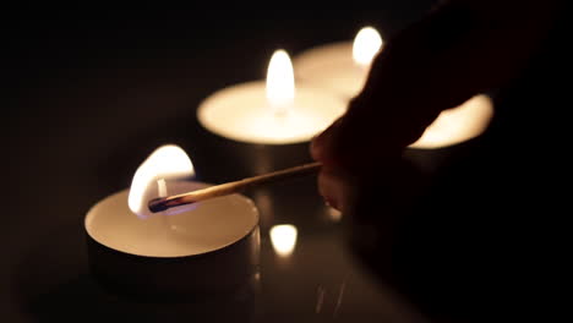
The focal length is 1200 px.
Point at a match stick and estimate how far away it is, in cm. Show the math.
Pixel: (230, 187)
Opposite edges: (149, 207), (320, 165)
Size in pixels = sqrt((320 - 149)^2 + (207 - 165)^2) = 176 px
Physical size ≈ 3.5 cm
Depth = focal length * physical size / size in pixels = 1200 * 3.5 / 176 = 23.9 cm
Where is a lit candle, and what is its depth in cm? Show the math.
Pixel: (170, 233)
Opposite edges: (85, 225), (257, 239)
Size in pixels = sqrt((257 - 85)^2 + (239 - 225)^2) = 173 px
Physical size ≈ 3.7 cm
Depth = focal length * physical size / size in pixels = 1200 * 3.7 / 173 = 25.7 cm
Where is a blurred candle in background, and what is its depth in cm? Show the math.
Pixel: (271, 108)
Opposite edges: (197, 114), (344, 103)
Size in pixels = sqrt((344 - 197)^2 + (114 - 103)^2) = 147 px
Physical size ≈ 4.0 cm
Depth = focal length * physical size / size in pixels = 1200 * 4.0 / 147 = 32.7 cm
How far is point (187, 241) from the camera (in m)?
0.26
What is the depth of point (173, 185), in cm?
25.6
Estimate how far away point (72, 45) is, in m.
0.39
